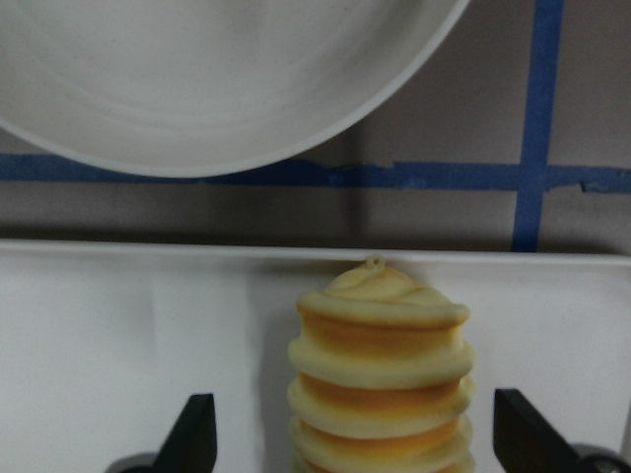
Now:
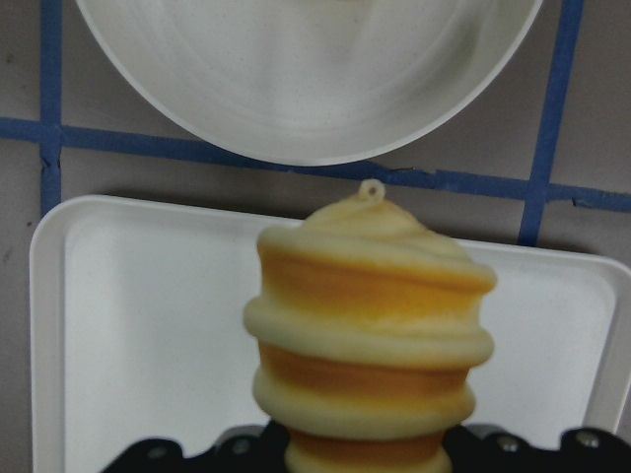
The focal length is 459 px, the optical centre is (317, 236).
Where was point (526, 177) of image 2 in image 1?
[516, 160]
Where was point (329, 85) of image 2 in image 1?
[235, 62]
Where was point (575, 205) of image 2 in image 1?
[584, 191]
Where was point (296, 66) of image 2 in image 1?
[187, 41]
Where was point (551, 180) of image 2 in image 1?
[550, 161]
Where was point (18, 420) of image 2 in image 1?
out of view
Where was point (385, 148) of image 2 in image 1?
[311, 141]
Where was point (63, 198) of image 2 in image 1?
out of view
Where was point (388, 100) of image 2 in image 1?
[317, 74]
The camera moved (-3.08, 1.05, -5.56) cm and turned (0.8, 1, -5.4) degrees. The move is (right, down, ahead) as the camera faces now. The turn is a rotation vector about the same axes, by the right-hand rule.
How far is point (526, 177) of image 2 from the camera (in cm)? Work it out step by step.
Match in image 1: (516, 160)
Lens distortion: small
With the camera's turn undone = (516, 160) rotated by (-0.8, -1, 5.4) degrees = (512, 186)
Disparity in x = 512 - 526 = -14 px
Pixels from centre = 512 - 317 = 195 px
Depth = (focal length · move right - pixels from centre · move ahead) / disparity = (459 · (-3.08) - 195 · (-5.56)) / (-14) = (-1413.72 - (-1084.2)) / (-14) = -329.52 / (-14) = 23.5 cm
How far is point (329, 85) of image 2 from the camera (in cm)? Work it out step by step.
Match in image 1: (235, 62)
Lens distortion: small
With the camera's turn undone = (235, 62) rotated by (-0.8, -1, 5.4) degrees = (244, 61)
Disparity in x = 244 - 329 = -85 px
Pixels from centre = 244 - 317 = -73 px
Depth = (focal length · move right - pixels from centre · move ahead) / disparity = (459 · (-3.08) - (-73) · (-5.56)) / (-85) = (-1413.72 - 405.88) / (-85) = -1819.6 / (-85) = 21.4 cm
